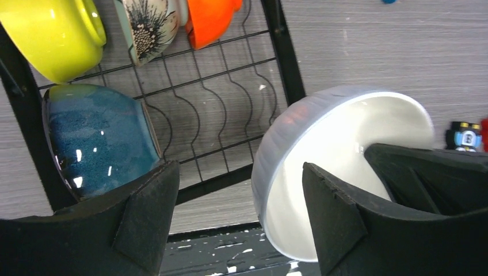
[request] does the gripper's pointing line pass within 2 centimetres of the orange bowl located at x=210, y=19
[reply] no
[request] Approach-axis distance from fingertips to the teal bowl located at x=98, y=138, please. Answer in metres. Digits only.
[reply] 0.039
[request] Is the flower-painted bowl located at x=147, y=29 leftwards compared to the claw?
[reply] yes
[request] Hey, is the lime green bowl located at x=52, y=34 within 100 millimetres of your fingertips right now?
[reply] no
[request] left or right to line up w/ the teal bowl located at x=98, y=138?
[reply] left
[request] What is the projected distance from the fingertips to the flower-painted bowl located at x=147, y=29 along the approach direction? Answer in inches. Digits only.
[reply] 5.0
